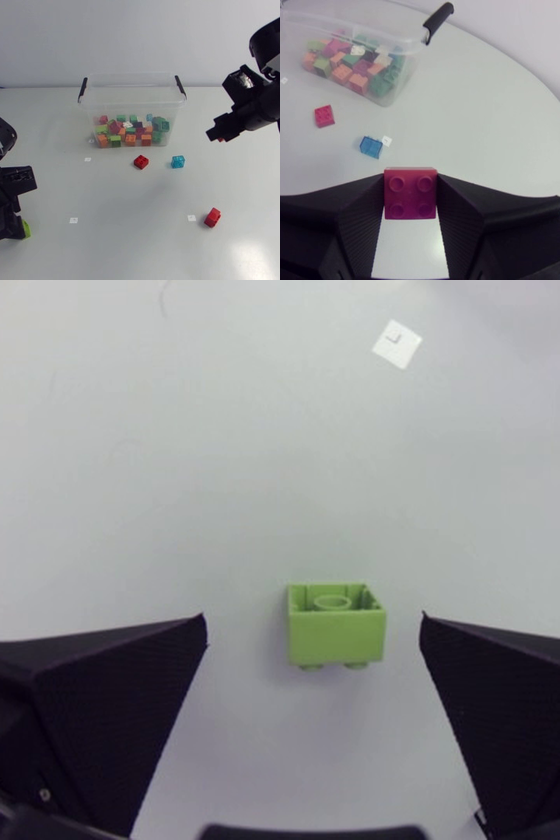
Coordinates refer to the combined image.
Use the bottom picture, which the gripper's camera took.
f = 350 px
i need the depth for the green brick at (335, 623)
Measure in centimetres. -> 10.8 cm
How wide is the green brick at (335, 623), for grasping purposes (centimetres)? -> 3.1 cm
